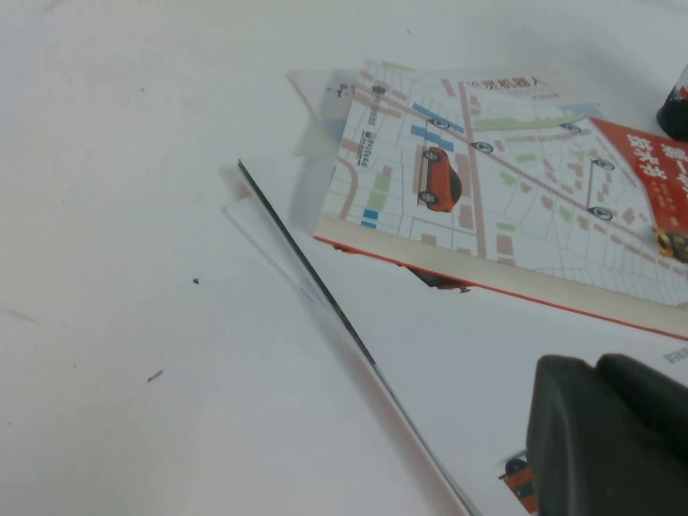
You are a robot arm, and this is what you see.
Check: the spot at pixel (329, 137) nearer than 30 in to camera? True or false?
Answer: true
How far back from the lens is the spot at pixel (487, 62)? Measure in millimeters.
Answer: I'd estimate 513 mm.
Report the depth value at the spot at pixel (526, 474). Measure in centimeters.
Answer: About 23.4 cm from the camera.
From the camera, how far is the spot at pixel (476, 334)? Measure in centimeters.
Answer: Around 30.5 cm.
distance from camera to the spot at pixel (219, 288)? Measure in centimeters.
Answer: 30.5 cm.
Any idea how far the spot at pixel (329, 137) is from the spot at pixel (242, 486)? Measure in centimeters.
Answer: The distance is about 23.2 cm.
